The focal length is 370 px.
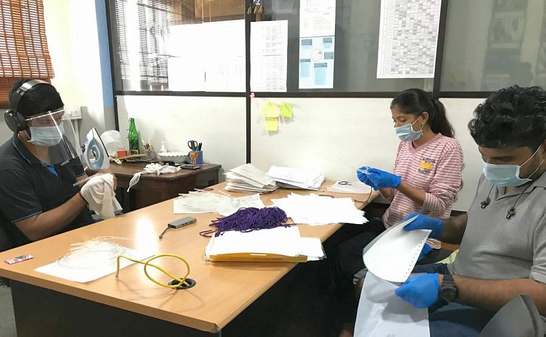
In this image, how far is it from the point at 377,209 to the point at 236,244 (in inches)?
53.4

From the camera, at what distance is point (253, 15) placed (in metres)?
2.50

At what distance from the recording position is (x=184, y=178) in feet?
8.06

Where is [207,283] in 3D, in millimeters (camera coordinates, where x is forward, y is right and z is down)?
(1032, -183, 321)

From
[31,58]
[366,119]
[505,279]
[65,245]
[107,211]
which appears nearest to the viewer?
[505,279]

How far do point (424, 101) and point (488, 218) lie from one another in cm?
79

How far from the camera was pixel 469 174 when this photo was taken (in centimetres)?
210

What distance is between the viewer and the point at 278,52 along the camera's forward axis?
2.46m

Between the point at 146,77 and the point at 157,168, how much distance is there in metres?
0.99

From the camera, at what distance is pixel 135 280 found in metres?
1.05

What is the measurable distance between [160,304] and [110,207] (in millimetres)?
830

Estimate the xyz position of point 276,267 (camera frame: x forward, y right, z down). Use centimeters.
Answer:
(114, 1, 30)

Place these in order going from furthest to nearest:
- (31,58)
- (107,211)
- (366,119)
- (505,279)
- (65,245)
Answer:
(31,58) > (366,119) > (107,211) > (65,245) > (505,279)

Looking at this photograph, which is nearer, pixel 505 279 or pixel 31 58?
pixel 505 279

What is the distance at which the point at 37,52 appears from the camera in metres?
2.82

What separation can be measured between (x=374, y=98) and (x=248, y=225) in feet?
4.19

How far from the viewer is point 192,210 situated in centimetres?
173

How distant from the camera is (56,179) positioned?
1.69 meters

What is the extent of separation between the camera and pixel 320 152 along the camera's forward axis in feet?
8.14

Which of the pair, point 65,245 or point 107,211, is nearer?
point 65,245

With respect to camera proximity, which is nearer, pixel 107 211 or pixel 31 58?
pixel 107 211

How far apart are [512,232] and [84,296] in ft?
4.02

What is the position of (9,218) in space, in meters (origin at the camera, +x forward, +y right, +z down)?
(1.48, -1.05, 0.20)
